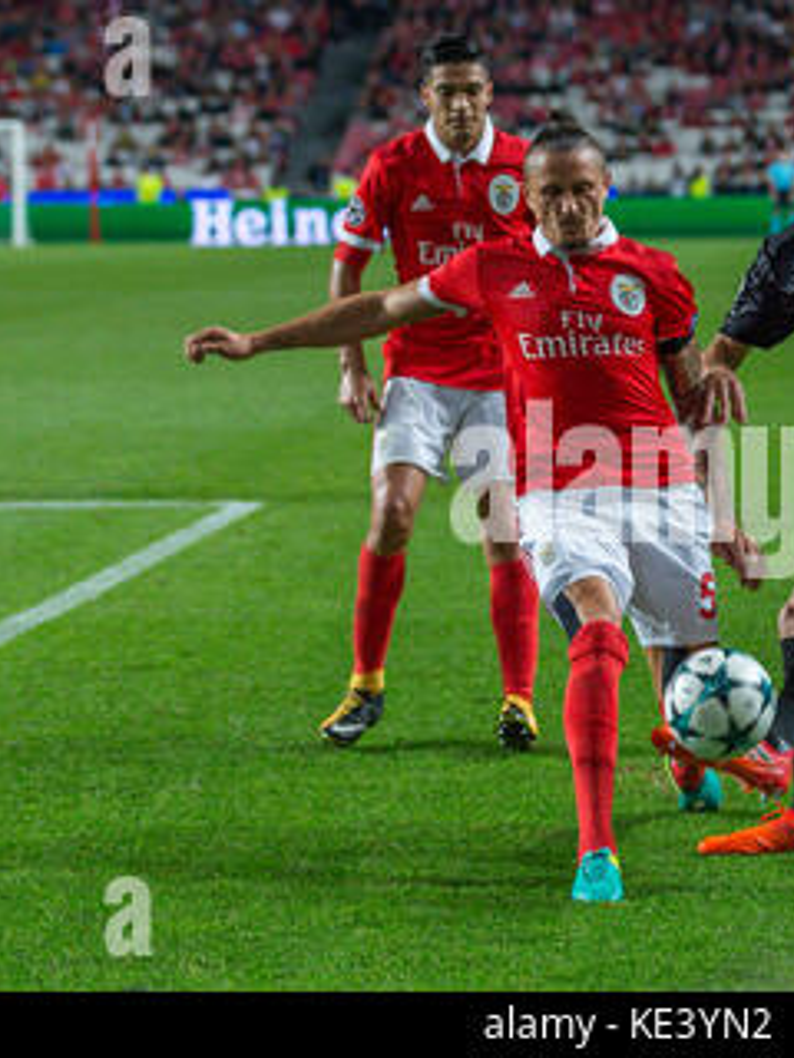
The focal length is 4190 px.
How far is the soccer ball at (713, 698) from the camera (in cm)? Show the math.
Endpoints: (719, 647), (719, 761)
Real size ≈ 26.6 cm
Apparent size = 761 − 647 = 114 px
Distance = focal length × real size ÷ apparent size = 4190 × 26.6 ÷ 114 = 977.7 cm
